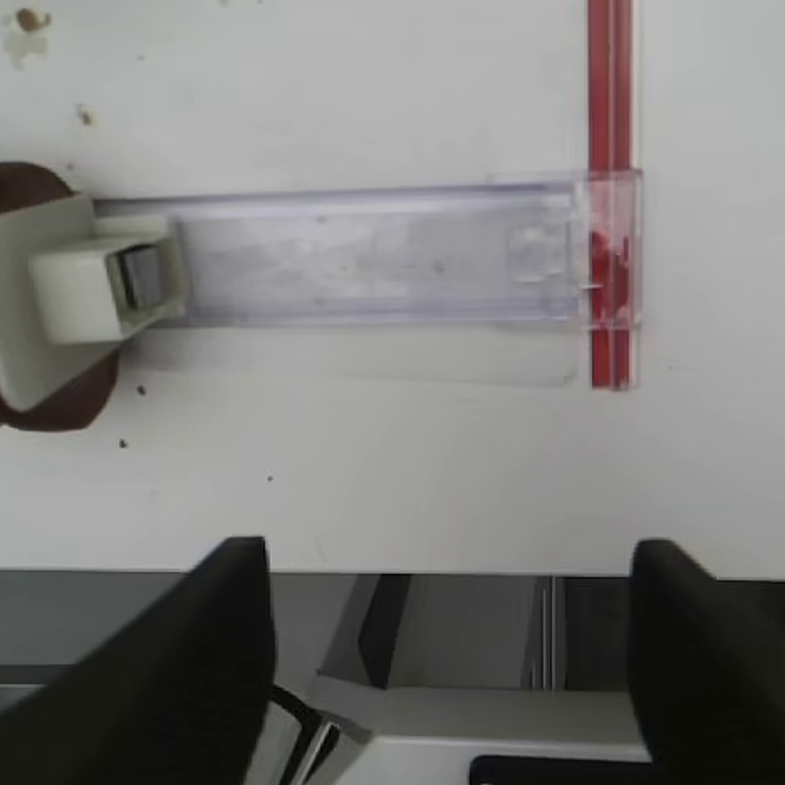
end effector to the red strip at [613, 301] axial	0.10 m.
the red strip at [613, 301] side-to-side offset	Right: 0.04 m.
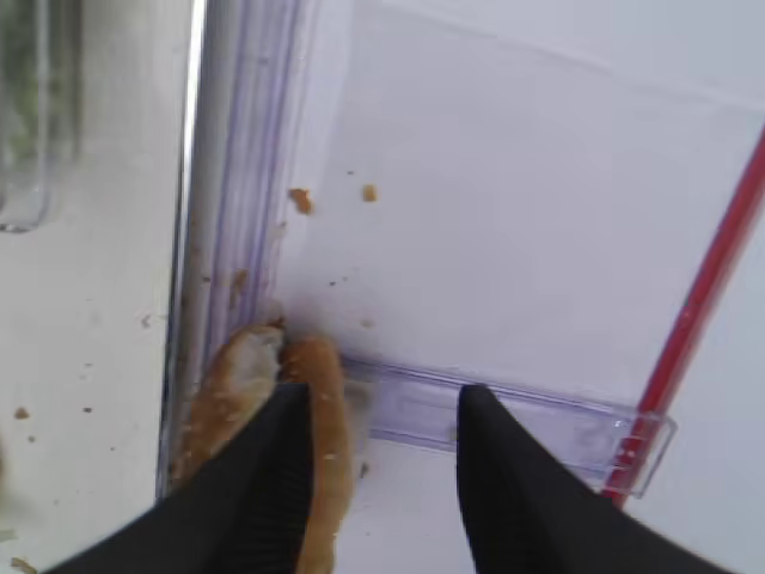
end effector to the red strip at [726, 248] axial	0.10 m.
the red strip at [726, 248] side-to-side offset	Right: 0.12 m.
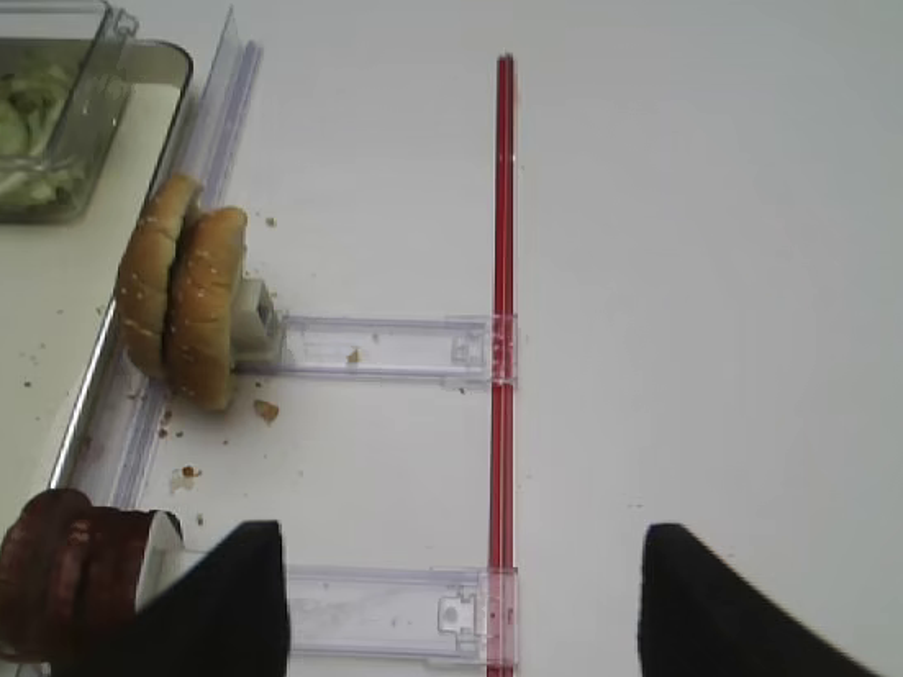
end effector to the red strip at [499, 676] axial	0.15 m.
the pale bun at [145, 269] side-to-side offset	Left: 0.12 m.
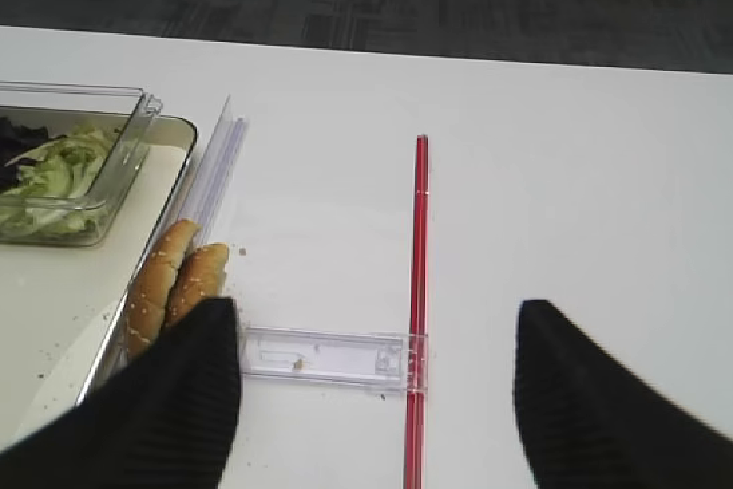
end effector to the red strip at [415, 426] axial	0.20 m.
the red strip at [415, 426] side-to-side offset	Right: 0.02 m.
